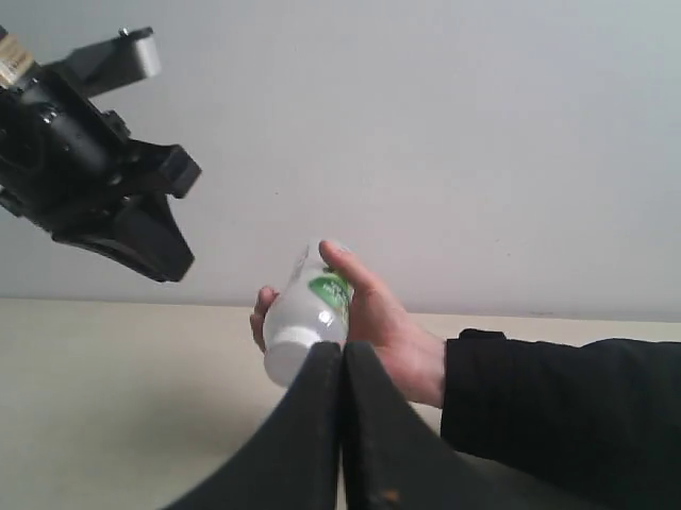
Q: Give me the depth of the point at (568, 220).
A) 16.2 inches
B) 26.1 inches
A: B) 26.1 inches
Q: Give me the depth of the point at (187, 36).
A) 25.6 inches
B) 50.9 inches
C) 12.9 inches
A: A) 25.6 inches
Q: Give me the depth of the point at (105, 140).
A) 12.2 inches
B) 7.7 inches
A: A) 12.2 inches
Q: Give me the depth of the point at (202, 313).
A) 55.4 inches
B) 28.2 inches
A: B) 28.2 inches
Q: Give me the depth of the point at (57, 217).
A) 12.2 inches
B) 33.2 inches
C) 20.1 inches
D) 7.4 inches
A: A) 12.2 inches
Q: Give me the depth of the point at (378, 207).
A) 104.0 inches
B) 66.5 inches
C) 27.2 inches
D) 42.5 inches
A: C) 27.2 inches
